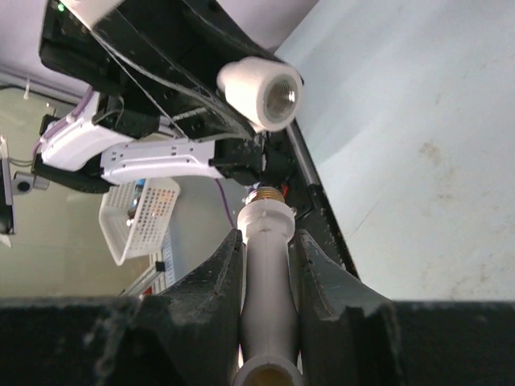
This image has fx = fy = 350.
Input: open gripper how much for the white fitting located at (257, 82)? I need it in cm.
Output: Somewhere near 4.6cm.
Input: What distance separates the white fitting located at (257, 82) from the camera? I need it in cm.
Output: Roughly 18.6cm.
